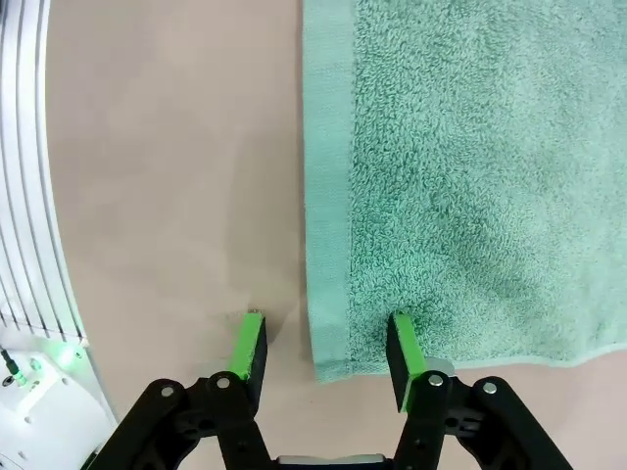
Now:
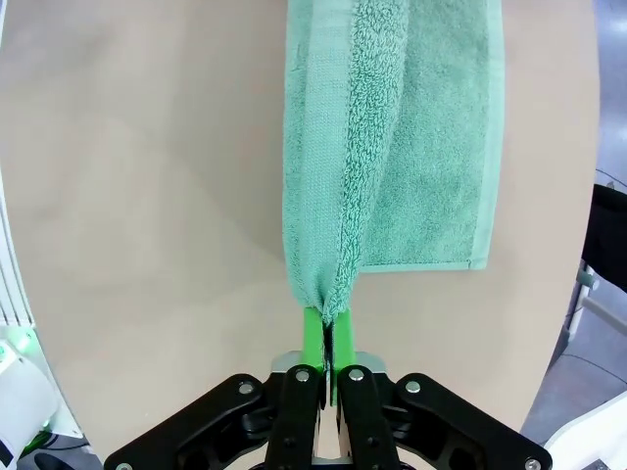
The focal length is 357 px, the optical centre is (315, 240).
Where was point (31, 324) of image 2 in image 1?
[81, 340]
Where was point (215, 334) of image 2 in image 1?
hidden
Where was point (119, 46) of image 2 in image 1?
out of view
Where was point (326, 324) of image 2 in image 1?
moved
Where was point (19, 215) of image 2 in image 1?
[80, 219]
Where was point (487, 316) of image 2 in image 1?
out of view
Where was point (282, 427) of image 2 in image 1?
on the gripper
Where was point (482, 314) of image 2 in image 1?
out of view
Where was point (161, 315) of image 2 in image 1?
[359, 407]
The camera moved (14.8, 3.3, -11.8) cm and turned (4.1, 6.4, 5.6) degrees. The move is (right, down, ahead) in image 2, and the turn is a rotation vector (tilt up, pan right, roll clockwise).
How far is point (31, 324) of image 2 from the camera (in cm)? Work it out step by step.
In image 1: (81, 340)
Lens distortion: too large to triangulate
Depth by eye ≈ 40.9 cm
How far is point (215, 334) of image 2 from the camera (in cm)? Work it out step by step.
In image 1: hidden, so can't triangulate
Depth by eye ≈ 29.8 cm
